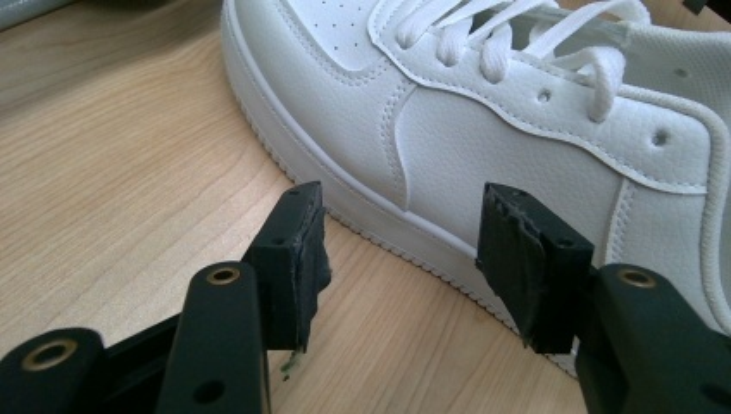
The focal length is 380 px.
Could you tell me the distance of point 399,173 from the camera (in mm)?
136

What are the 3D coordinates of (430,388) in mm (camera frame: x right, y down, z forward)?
(26, 72, 148)

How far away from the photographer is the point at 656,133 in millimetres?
99

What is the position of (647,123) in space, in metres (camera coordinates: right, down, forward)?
(0.076, -0.023, 0.100)

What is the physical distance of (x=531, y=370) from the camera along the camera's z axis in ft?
0.542

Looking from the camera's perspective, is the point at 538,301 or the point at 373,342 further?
the point at 373,342

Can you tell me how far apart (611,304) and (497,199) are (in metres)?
0.037

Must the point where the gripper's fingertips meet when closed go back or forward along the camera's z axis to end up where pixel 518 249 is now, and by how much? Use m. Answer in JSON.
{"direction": "back", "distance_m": 0.028}

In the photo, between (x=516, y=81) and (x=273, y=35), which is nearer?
(x=516, y=81)

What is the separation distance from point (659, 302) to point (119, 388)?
3.55 inches

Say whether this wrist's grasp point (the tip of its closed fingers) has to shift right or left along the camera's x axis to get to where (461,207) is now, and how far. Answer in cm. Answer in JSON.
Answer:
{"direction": "right", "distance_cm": 2.4}

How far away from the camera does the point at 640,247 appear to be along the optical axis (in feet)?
0.357

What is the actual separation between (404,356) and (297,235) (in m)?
0.095

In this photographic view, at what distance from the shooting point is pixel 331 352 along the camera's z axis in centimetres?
14.3

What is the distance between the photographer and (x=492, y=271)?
3.84 inches

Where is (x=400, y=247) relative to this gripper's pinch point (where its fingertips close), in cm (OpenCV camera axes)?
(0.5, 1.5, 4.9)

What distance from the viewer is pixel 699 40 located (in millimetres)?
117

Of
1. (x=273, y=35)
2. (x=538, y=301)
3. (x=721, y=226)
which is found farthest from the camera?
(x=273, y=35)

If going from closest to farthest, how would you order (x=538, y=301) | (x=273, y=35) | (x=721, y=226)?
(x=538, y=301), (x=721, y=226), (x=273, y=35)

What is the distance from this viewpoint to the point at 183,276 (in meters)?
0.139

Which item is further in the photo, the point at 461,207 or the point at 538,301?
the point at 461,207

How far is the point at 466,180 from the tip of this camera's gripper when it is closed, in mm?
32

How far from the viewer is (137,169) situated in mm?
151

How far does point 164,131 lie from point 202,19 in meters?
0.072

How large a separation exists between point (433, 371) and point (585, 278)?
0.316 ft

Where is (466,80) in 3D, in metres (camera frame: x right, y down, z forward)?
(0.033, -0.041, 0.121)

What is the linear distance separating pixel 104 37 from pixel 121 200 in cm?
8.6
